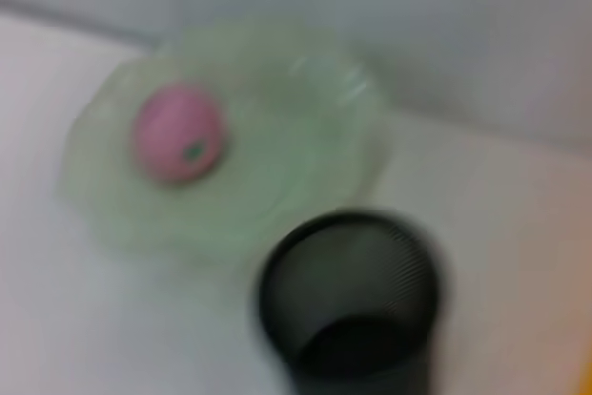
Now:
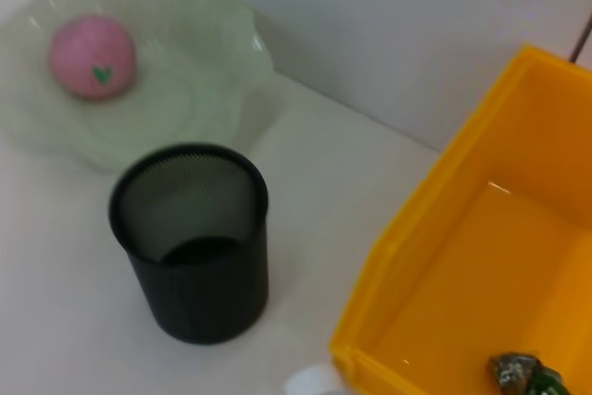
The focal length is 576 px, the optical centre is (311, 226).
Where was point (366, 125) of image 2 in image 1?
[497, 143]
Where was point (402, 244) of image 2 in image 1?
out of view
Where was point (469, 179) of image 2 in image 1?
out of view
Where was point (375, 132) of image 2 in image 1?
[510, 149]
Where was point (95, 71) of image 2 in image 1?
[185, 150]
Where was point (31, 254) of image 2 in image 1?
[155, 370]
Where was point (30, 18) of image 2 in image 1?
[104, 107]
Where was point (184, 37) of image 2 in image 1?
[267, 91]
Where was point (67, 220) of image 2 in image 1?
[185, 323]
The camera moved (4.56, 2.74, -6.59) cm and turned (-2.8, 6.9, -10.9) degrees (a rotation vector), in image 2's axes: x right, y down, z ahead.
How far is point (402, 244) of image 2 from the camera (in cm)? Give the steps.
Match in image 1: out of view, so can't triangulate
Depth ≈ 28.9 cm
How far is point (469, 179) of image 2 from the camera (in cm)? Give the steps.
Match in image 1: out of view, so can't triangulate
Depth ≈ 37.4 cm
